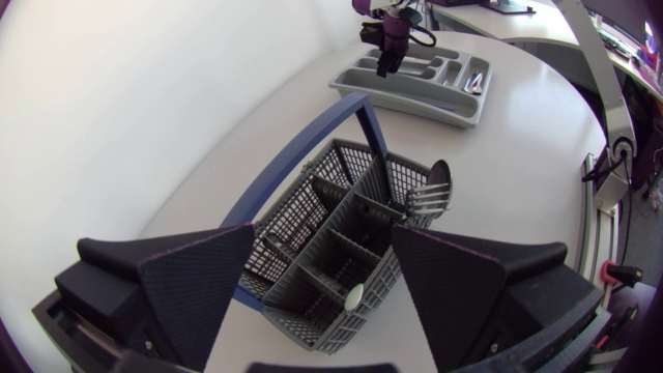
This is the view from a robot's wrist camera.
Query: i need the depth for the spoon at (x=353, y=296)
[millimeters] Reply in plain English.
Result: The spoon at (x=353, y=296) sits 172 mm from the camera.
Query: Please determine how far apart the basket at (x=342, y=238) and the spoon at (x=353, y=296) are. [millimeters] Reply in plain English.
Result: distance from the basket at (x=342, y=238) to the spoon at (x=353, y=296) is roughly 75 mm
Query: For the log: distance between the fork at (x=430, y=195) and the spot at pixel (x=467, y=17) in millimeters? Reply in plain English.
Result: The Euclidean distance from the fork at (x=430, y=195) to the spot at pixel (x=467, y=17) measures 1109 mm.
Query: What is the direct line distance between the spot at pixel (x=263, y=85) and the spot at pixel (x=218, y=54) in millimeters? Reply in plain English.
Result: Going straight from the spot at pixel (x=263, y=85) to the spot at pixel (x=218, y=54) covers 197 mm.
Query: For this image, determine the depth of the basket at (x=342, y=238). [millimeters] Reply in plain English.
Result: In this image, the depth of the basket at (x=342, y=238) is roughly 239 mm.
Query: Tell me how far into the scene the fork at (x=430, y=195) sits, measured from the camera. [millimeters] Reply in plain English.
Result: From the look of it, the fork at (x=430, y=195) is 168 mm from the camera.
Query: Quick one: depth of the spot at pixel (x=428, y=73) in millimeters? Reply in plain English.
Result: In camera coordinates, the spot at pixel (x=428, y=73) has a depth of 491 mm.
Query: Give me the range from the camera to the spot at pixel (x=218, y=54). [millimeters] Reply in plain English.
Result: The picture puts the spot at pixel (x=218, y=54) at a depth of 590 mm.
